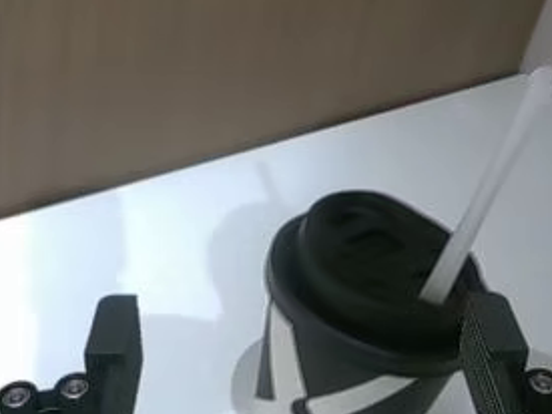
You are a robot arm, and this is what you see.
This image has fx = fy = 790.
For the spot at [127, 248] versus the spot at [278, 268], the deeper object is the spot at [127, 248].
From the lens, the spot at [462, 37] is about 736 mm away.
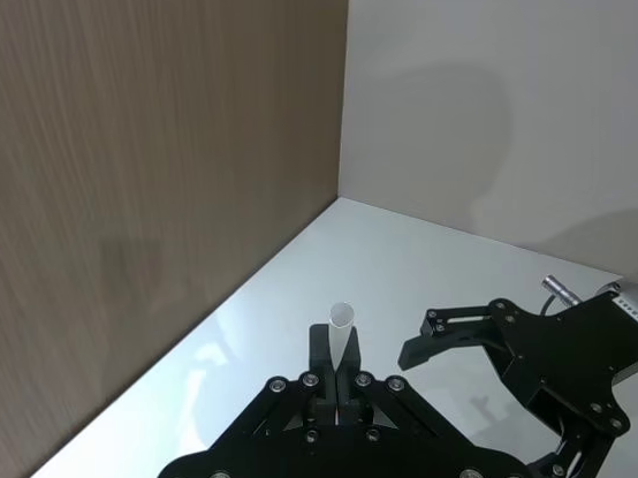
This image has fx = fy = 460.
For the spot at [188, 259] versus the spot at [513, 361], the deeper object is the spot at [188, 259].
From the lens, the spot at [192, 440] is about 436 mm away.
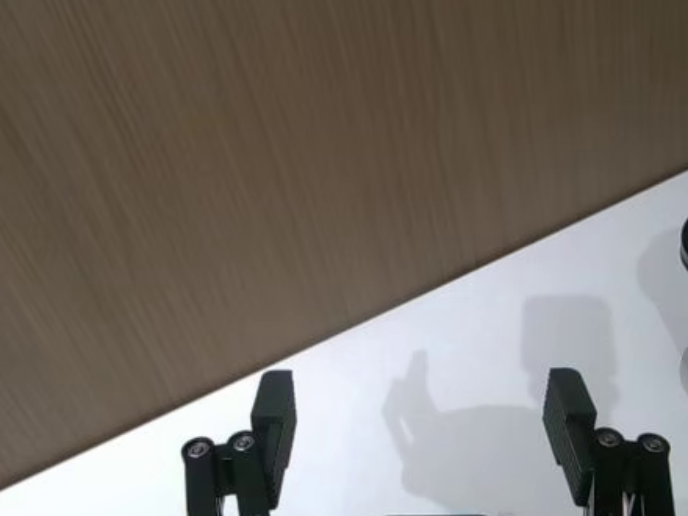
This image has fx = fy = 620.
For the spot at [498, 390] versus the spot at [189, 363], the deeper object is the spot at [189, 363].
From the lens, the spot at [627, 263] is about 408 mm away.
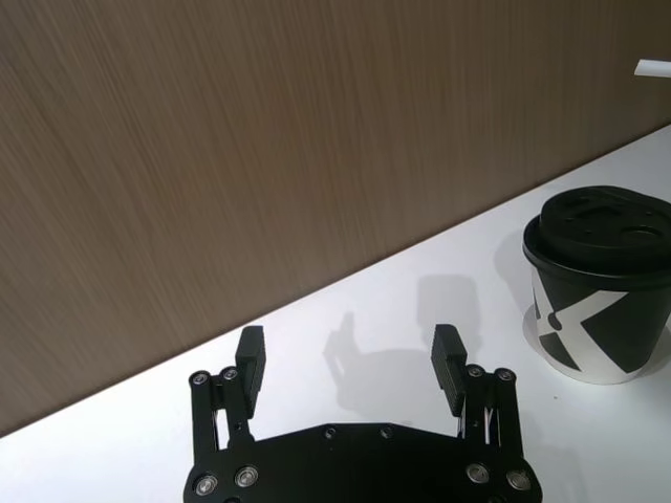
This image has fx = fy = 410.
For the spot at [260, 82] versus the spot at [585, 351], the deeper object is the spot at [260, 82].
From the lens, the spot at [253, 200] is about 371 mm away.
